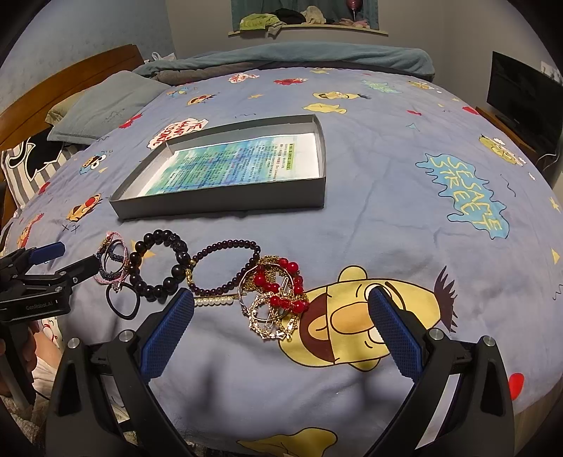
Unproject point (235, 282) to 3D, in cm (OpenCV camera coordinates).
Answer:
(-3.7, 4.5, 17.9)

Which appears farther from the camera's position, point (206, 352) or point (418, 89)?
point (418, 89)

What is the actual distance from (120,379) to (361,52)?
4.336 ft

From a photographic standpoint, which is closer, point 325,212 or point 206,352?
point 206,352

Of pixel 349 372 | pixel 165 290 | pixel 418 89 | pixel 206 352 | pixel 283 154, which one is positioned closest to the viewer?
pixel 349 372

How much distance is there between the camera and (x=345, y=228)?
0.19 m

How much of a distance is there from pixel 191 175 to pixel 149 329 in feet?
0.91

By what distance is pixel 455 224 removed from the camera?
18.2cm

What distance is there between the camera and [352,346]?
5.36 inches

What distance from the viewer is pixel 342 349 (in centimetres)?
13.8

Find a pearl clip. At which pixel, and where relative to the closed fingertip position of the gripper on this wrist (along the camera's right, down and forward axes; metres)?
(214, 300), offset (-0.055, 0.023, 0.041)

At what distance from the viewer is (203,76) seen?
94.8 cm

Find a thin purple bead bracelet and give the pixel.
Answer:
(225,244)

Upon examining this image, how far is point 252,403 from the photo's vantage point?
0.12 m

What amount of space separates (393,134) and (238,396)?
0.42 metres

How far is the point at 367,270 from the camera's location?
0.546ft

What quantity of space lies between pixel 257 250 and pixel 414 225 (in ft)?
0.51

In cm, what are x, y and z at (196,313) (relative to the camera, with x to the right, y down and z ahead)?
(-7.1, 7.3, 17.0)

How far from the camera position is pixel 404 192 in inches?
8.66
